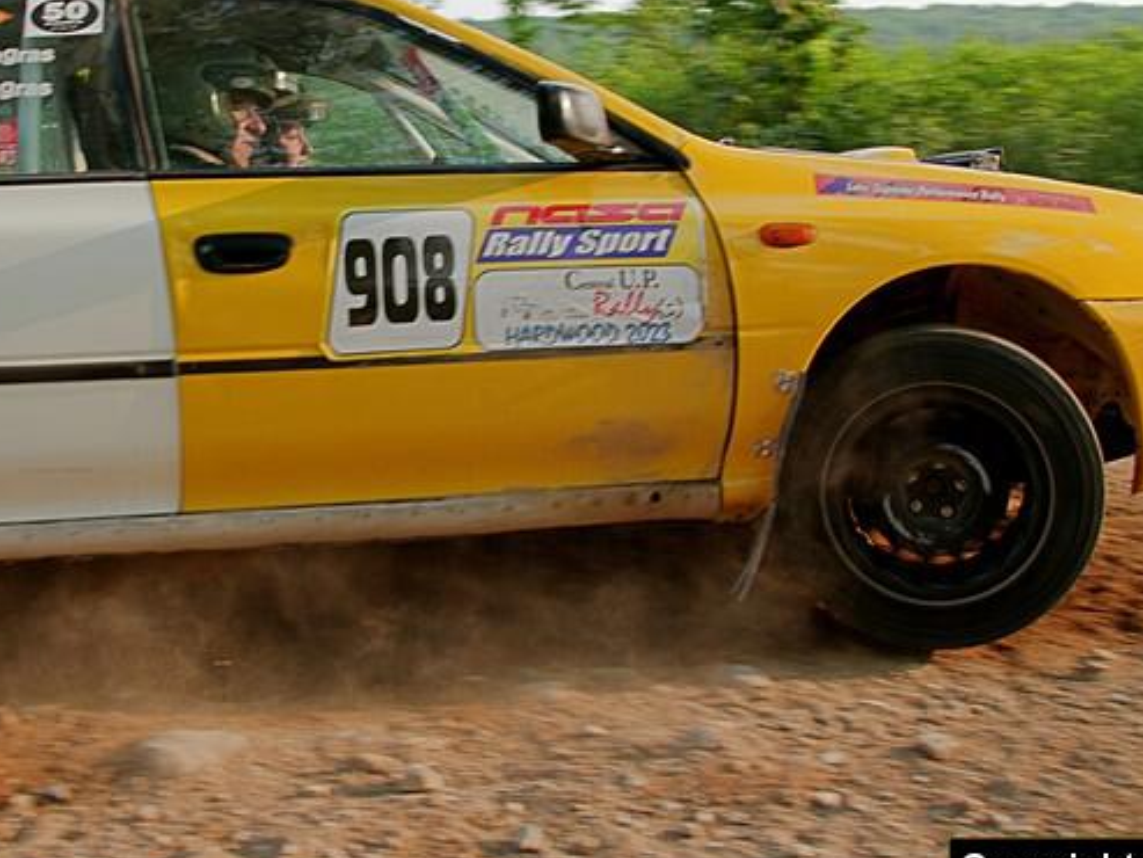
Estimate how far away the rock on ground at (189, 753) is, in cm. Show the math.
Edges: (119, 758), (244, 746)
Physical size: about 25.9 cm
Apparent size = sqrt((244 - 119)^2 + (758 - 746)^2) = 126 px
Focal length: about 1750 px
Distance = focal length * physical size / apparent size = 1750 * 25.9 / 126 = 359.7 cm
